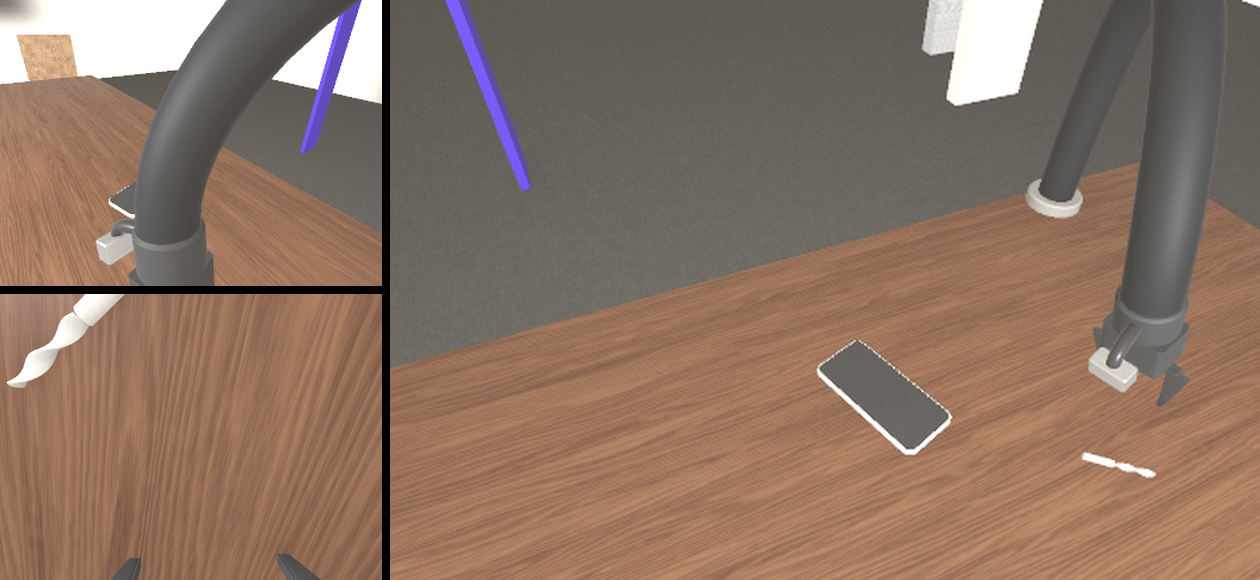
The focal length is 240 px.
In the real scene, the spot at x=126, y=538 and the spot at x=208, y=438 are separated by 7 centimeters, point to point.
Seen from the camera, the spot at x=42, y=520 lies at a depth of 13 centimeters.
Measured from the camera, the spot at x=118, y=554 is 13 centimeters away.
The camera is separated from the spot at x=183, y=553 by 12 centimeters.
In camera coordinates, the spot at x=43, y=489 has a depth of 12 centimeters.
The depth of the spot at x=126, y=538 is 13 centimeters.
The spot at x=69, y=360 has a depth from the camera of 10 centimeters.
